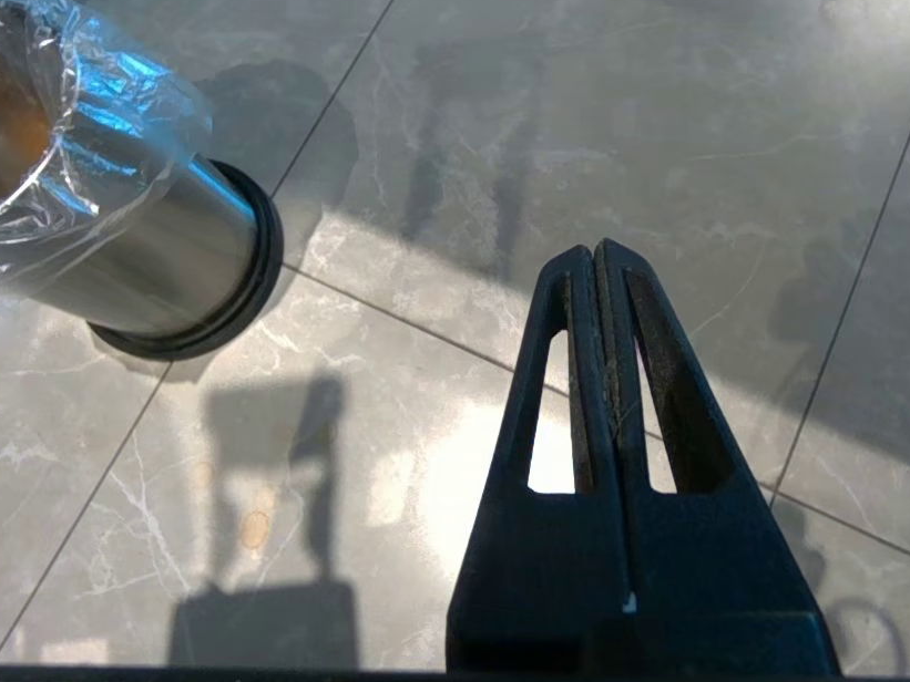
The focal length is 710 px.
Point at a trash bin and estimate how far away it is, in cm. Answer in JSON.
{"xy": [24, 184], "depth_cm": 46.7}
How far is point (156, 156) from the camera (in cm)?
52.3
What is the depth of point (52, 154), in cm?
47.4
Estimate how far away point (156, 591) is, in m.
0.67
